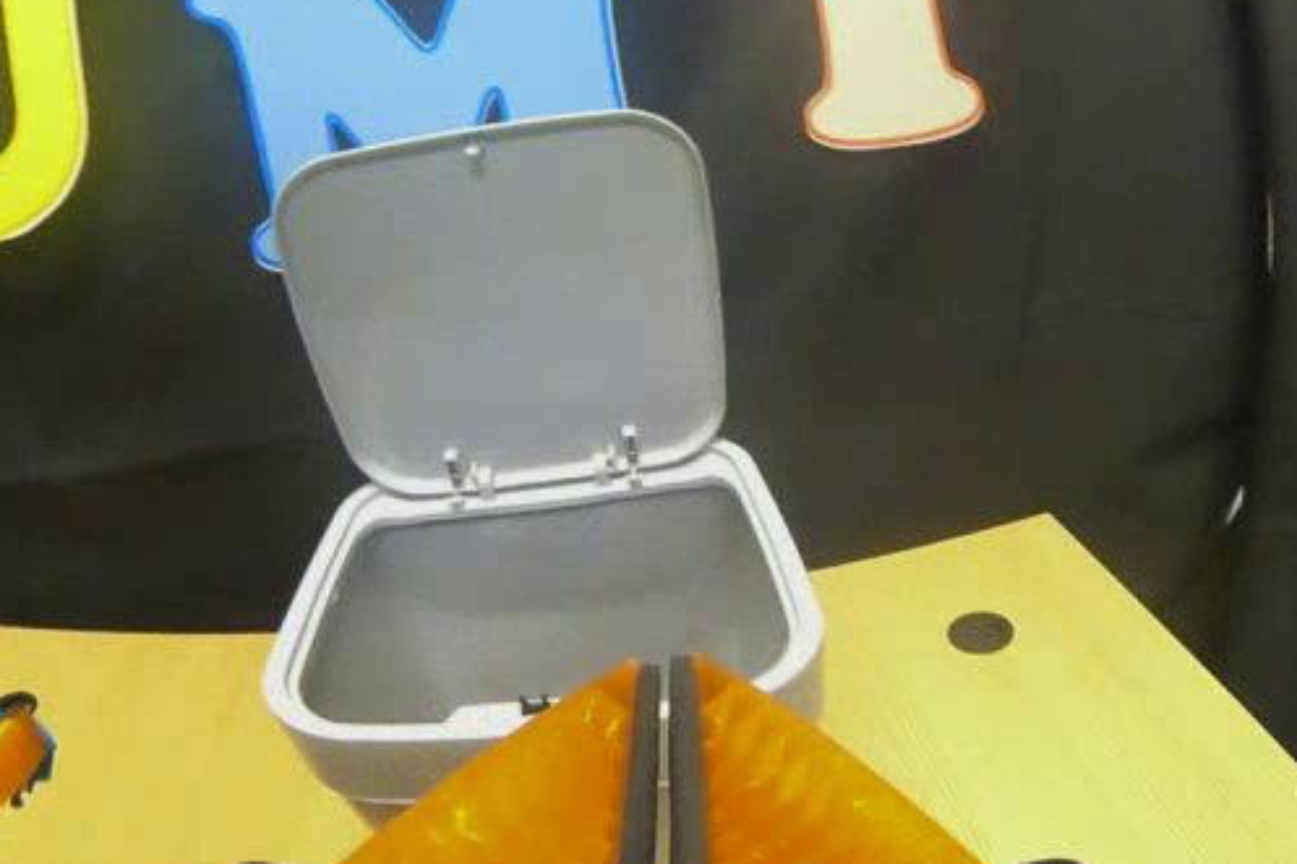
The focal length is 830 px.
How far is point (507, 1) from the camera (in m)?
0.59
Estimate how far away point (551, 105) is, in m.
0.62
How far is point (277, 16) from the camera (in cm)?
55.7
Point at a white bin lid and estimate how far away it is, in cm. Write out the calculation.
Pixel: (494, 249)
Edges: (302, 333), (715, 274)
Size in pixels = √((715 − 302)² + (333 − 274)²) = 417 px
Actual size ≈ 19.8 cm
Distance from the camera = focal length × actual size ÷ size in pixels = 830 × 19.8 ÷ 417 = 39.4 cm
